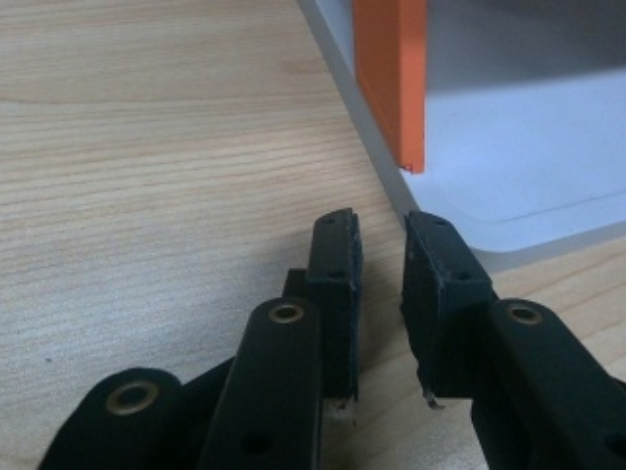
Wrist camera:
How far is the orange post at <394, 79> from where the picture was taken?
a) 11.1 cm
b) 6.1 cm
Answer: a
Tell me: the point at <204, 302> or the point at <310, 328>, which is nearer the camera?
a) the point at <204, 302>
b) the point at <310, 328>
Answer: b
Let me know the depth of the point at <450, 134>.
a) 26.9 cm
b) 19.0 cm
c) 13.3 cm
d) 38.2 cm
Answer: c
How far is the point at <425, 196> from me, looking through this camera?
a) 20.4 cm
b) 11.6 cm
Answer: b
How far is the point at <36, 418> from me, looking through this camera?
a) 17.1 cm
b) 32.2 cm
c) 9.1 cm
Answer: c
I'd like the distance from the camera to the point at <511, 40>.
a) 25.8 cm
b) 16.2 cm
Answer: b
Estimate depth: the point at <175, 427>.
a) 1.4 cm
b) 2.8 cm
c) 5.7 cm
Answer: c
